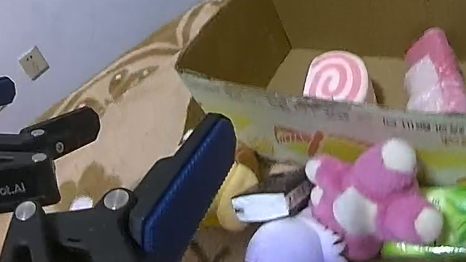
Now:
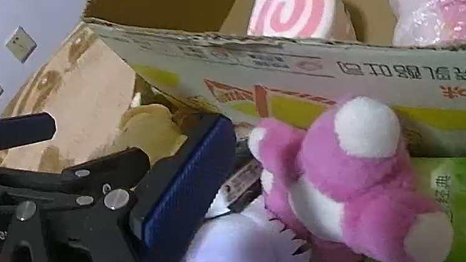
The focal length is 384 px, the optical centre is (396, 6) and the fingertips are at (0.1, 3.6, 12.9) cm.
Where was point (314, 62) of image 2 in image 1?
[368, 117]
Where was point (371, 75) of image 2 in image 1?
[401, 127]
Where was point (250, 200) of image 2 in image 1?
[301, 209]
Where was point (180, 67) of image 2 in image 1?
[257, 115]
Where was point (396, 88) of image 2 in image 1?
[414, 136]
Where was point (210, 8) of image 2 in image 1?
[258, 70]
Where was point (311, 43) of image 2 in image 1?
[360, 105]
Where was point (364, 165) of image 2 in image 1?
[396, 177]
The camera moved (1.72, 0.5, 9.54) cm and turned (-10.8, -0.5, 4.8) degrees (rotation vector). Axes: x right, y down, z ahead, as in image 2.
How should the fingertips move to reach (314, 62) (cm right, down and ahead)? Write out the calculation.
Match in image 1: (368, 117)
Lens distortion: small
Corrected for the turn = (368, 117) rotated by (10.8, 0.5, -4.8) degrees = (378, 44)
Disparity in x = 378 - 314 = 64 px
Pixels from centre = 378 - 396 = -18 px
Depth = (focal length × move right - pixels from centre × move ahead) / disparity = (384 × 1.72 - (-18) × 9.54) / 64 = (660.48 - (-171.72)) / 64 = 832.2 / 64 = 13.0 cm
Right of the camera = (x - centre x) × depth / focal length = (314 - 396) × 13.0 / 384 = -2.8 cm
Down from the camera = (y - centre y) × depth / focal length = (62 - 6) × 13.0 / 384 = 1.9 cm
From the fingertips = (right, down, depth) - fingertips = (-2.8, 1.9, 13.0) - (0.1, 3.6, 12.9) = (-2.9, -1.7, 0.1) cm
Would closing now pinch that exact spot? maybe
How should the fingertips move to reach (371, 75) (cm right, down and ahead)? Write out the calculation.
Match in image 1: (401, 127)
Lens distortion: small
Corrected for the turn = (401, 127) rotated by (10.8, 0.5, -4.8) degrees = (411, 50)
Disparity in x = 411 - 371 = 40 px
Pixels from centre = 411 - 396 = 15 px
Depth = (focal length × move right - pixels from centre × move ahead) / disparity = (384 × 1.72 - 15 × 9.54) / 40 = (660.48 - 143.1) / 40 = 517.38 / 40 = 12.9 cm
Right of the camera = (x - centre x) × depth / focal length = (371 - 396) × 12.9 / 384 = -0.8 cm
Down from the camera = (y - centre y) × depth / focal length = (75 - 6) × 12.9 / 384 = 2.3 cm
From the fingertips = (right, down, depth) - fingertips = (-0.8, 2.3, 12.9) - (0.1, 3.6, 12.9) = (-0.9, -1.3, 0.0) cm
Would closing now pinch that exact spot? maybe
